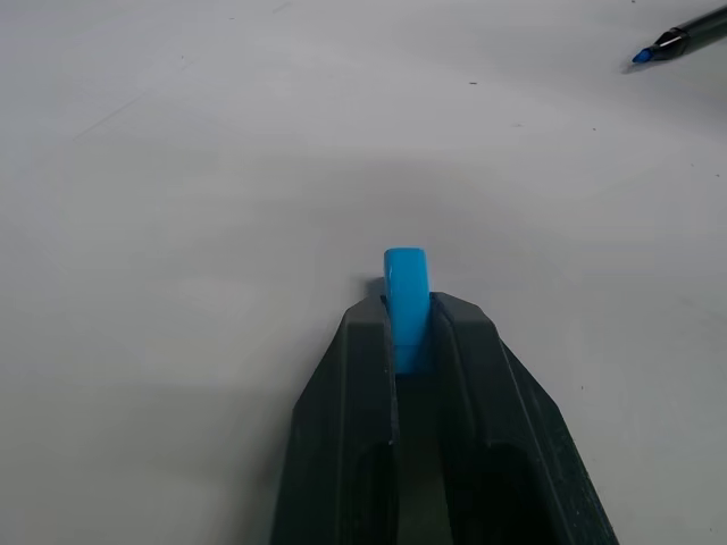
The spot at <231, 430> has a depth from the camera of 8.7 centimetres.
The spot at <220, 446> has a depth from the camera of 8.5 centimetres.
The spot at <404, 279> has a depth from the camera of 9.6 centimetres.
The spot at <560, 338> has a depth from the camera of 9.5 centimetres.
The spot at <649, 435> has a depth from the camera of 8.5 centimetres.
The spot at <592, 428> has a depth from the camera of 8.5 centimetres.
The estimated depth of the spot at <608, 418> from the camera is 8.6 centimetres.
